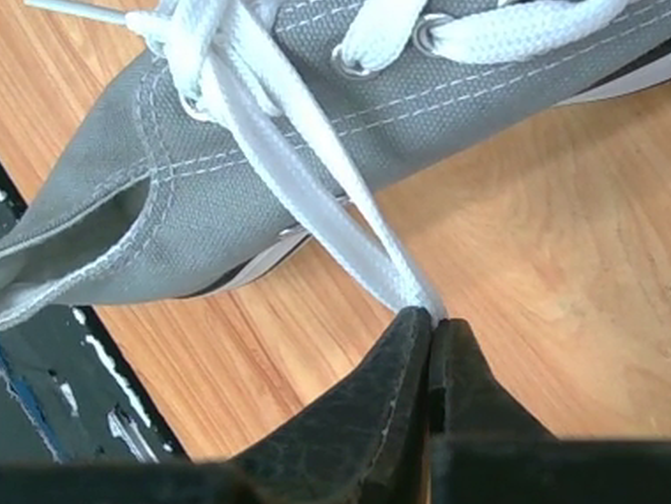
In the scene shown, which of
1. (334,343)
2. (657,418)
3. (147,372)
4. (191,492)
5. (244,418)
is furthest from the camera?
(147,372)

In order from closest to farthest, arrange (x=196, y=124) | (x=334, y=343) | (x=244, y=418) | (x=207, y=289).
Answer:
(x=196, y=124) < (x=207, y=289) < (x=334, y=343) < (x=244, y=418)

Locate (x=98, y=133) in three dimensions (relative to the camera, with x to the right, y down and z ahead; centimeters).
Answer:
(-6.0, -3.1, 20.7)

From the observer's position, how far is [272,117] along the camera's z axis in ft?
0.46

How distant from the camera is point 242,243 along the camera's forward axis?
0.18 m

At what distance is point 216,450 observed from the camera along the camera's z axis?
0.29 metres

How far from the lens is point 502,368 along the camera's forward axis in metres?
0.20

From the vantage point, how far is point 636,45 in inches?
4.79

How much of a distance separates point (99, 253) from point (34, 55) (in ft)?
0.39

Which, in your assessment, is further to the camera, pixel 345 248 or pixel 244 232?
pixel 244 232

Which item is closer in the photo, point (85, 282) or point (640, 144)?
point (640, 144)

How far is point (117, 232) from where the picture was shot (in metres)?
0.20

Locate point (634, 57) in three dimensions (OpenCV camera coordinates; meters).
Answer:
(0.052, -0.034, 0.125)

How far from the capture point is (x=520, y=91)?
0.432 ft

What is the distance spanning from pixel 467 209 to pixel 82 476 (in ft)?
0.55

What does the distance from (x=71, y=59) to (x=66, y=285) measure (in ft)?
0.36

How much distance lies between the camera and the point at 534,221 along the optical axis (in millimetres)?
186

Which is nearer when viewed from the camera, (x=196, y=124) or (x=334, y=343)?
(x=196, y=124)

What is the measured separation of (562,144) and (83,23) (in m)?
0.17

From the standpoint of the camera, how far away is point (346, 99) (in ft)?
0.46

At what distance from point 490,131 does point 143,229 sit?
0.267 ft

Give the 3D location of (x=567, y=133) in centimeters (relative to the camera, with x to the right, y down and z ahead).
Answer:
(5.5, -2.8, 17.3)

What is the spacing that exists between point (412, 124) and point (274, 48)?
0.03 meters
